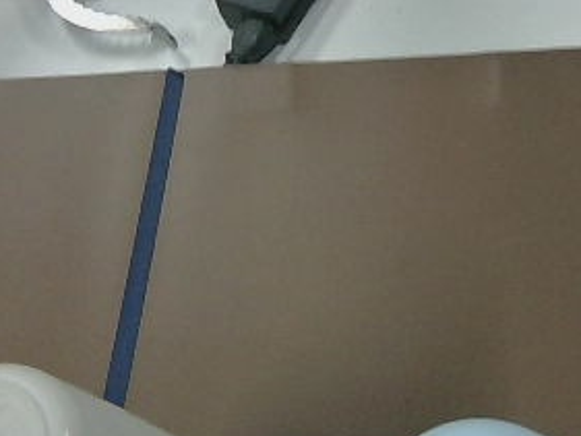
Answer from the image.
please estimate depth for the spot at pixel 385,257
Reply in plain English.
In this image, the depth of the spot at pixel 385,257 is roughly 42.3 centimetres.

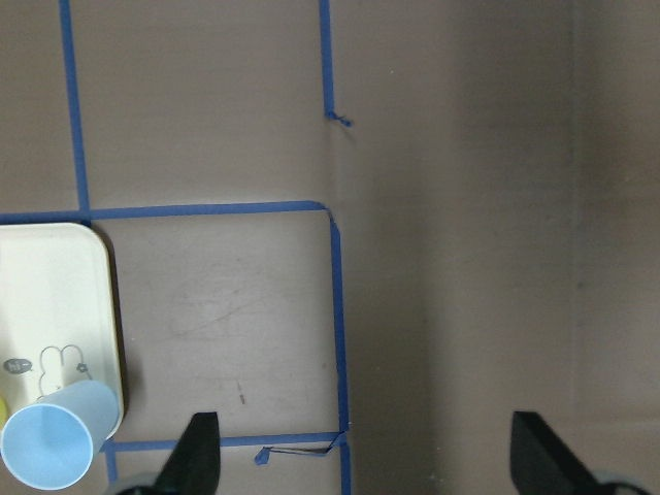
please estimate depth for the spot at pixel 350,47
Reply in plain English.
In this image, the depth of the spot at pixel 350,47 is roughly 43.8 centimetres.

